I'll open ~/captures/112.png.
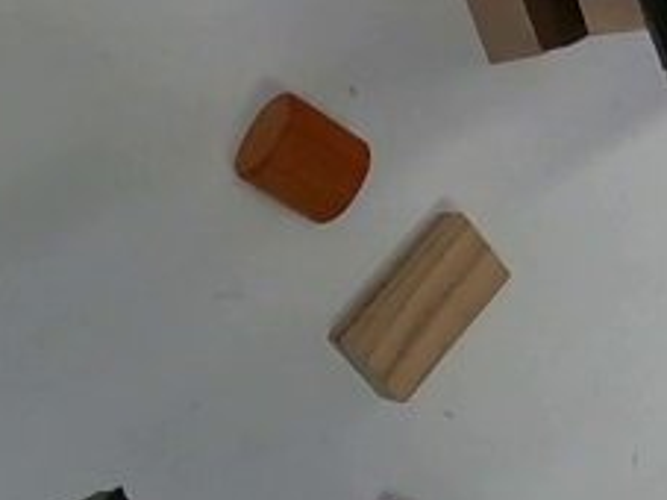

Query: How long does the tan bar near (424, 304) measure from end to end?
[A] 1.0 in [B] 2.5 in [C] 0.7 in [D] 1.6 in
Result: B
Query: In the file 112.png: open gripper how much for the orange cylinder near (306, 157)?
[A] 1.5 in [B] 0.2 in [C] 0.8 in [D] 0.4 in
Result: A
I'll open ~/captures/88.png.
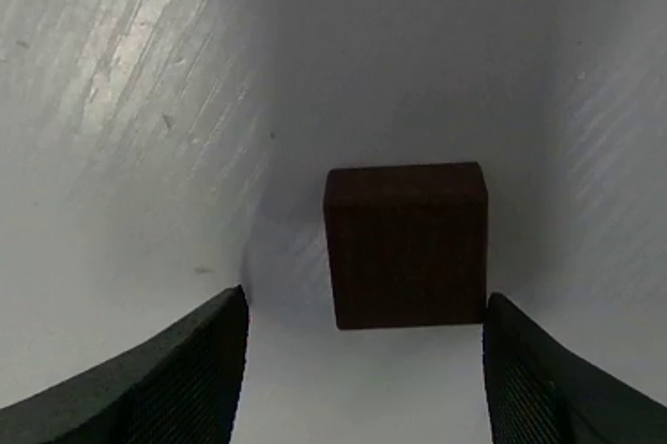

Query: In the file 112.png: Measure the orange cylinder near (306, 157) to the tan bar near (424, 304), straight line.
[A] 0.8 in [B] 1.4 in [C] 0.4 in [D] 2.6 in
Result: D
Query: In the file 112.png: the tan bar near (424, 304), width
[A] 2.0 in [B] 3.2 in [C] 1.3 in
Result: C
